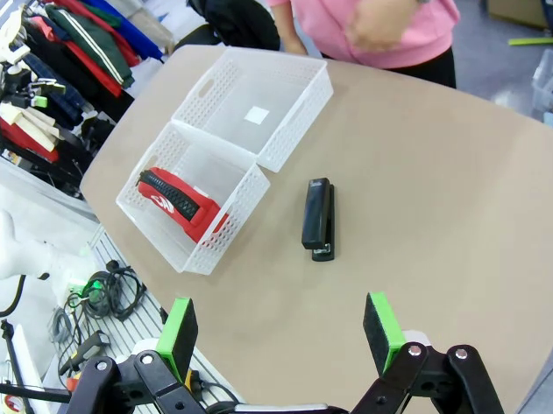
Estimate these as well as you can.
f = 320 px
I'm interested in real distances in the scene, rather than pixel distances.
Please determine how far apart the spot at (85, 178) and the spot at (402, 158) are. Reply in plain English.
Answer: roughly 37.0 inches
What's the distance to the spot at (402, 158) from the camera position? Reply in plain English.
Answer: Roughly 17.9 inches.
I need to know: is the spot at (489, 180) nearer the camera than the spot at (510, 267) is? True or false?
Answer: false
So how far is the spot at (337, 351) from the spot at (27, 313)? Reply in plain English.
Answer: Just about 71.3 inches.
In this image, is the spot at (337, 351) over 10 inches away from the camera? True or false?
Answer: true
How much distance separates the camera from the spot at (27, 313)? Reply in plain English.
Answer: The camera is 52.4 inches from the spot at (27, 313).
